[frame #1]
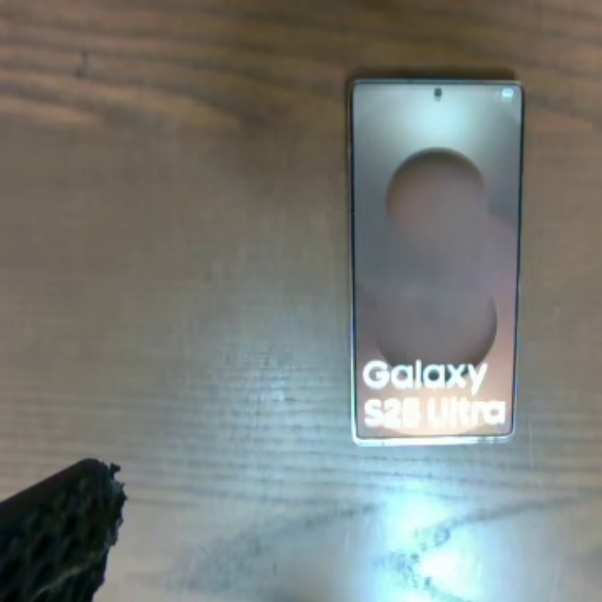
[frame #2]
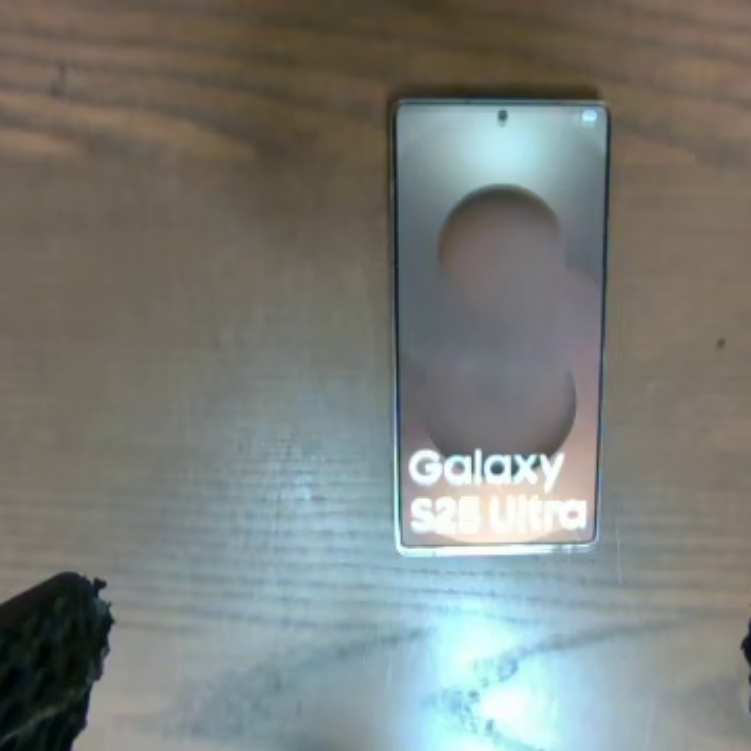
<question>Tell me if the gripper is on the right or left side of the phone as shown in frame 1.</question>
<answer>left</answer>
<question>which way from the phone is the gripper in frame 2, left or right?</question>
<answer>left</answer>
